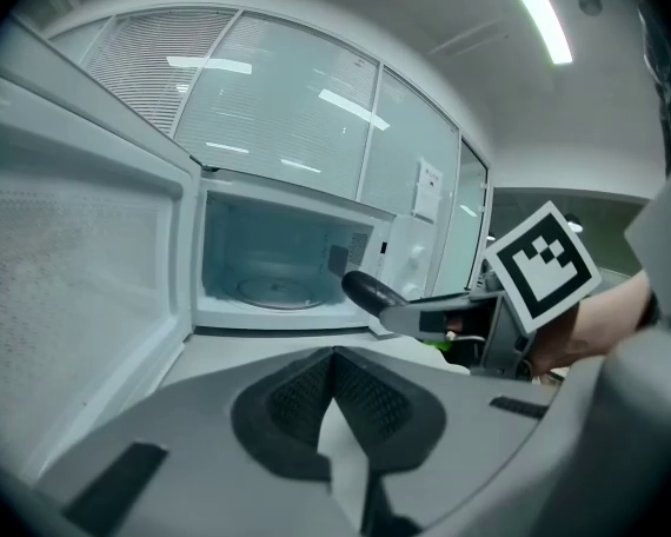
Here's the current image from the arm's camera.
Prompt: Quick one: the surface at (330,246) nearer the lens than the surface at (383,136)?
1: Yes
2: No
Response: 1

Prompt: Distance between the surface at (477,157) and the surface at (231,294) please
1: 46.0 centimetres
2: 276.3 centimetres
3: 152.0 centimetres
4: 83.7 centimetres
Response: 2

Prompt: What is the depth value of the surface at (406,146)?
1: 201.3 centimetres
2: 110.7 centimetres
3: 365.9 centimetres
Response: 2

Prompt: Need to know if the surface at (477,157) is further from the camera than the surface at (409,353).
1: Yes
2: No
Response: 1

Prompt: For this image, determine the depth of the surface at (387,349).
1: 62.2 centimetres
2: 16.8 centimetres
3: 32.3 centimetres
Response: 3

